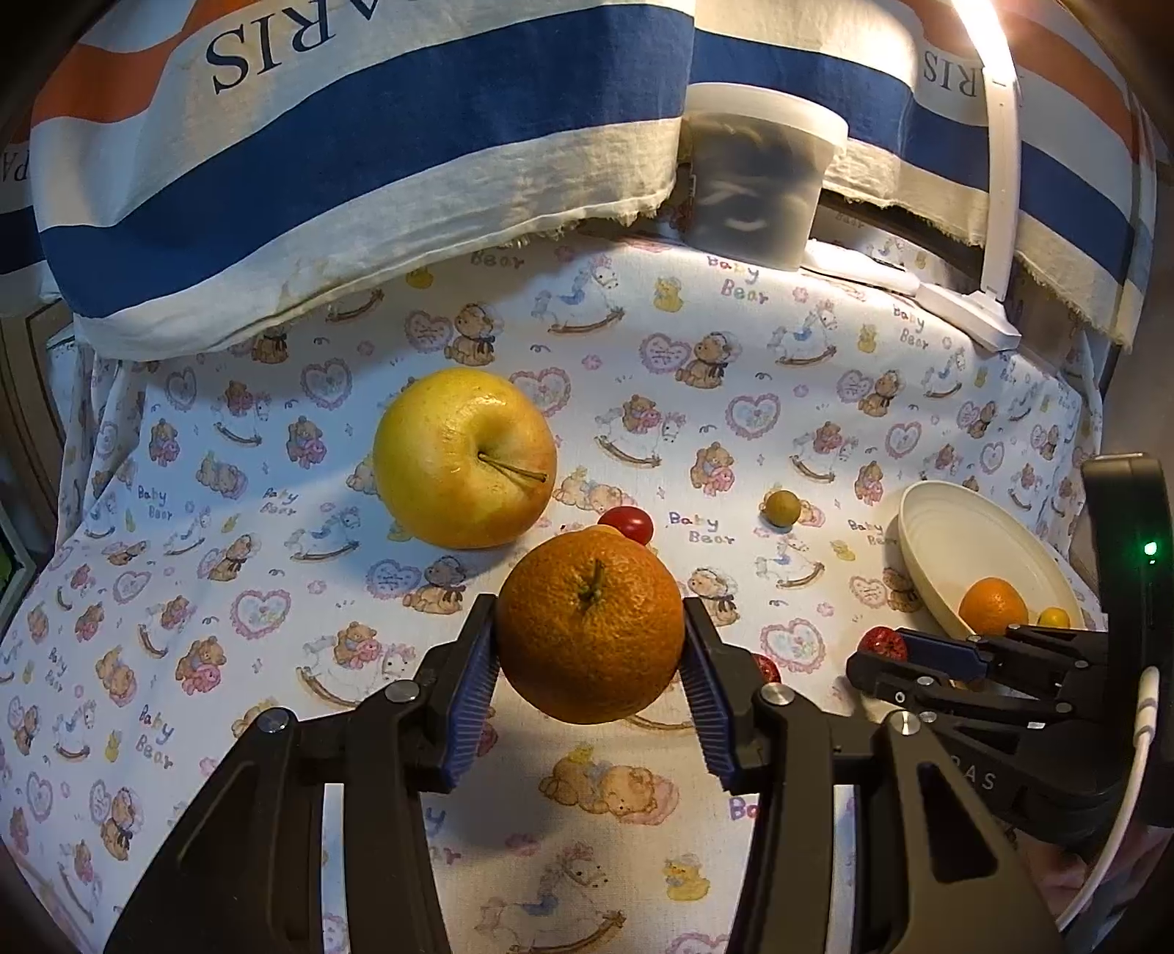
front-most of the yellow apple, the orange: The orange
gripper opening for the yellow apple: 88 mm
